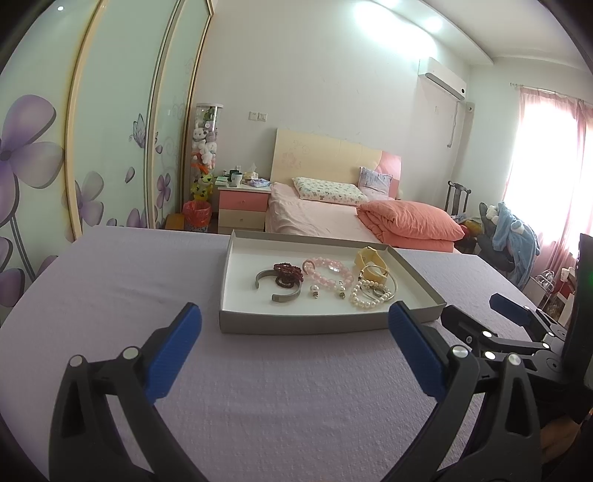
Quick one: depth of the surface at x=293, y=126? 205.9 centimetres
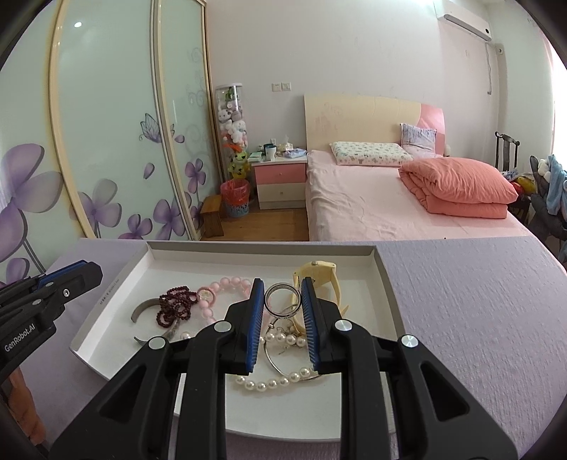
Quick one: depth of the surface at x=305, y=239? 158.6 centimetres
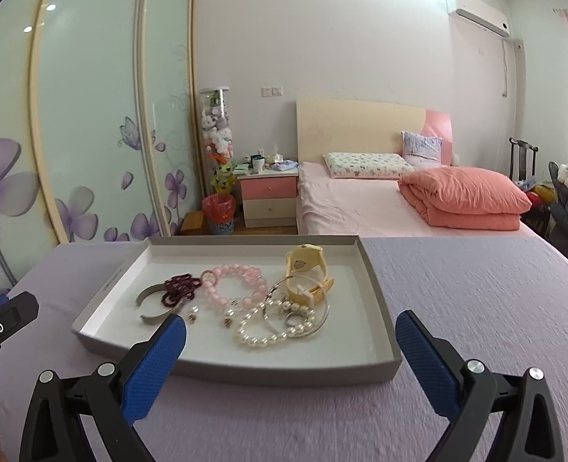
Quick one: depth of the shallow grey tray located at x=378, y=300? 23.9 centimetres
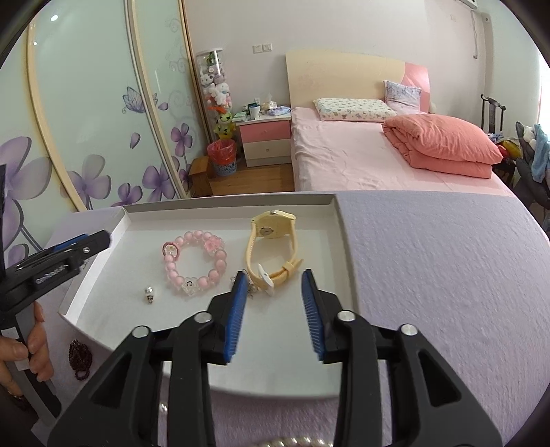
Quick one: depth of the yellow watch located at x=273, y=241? 23.8 centimetres
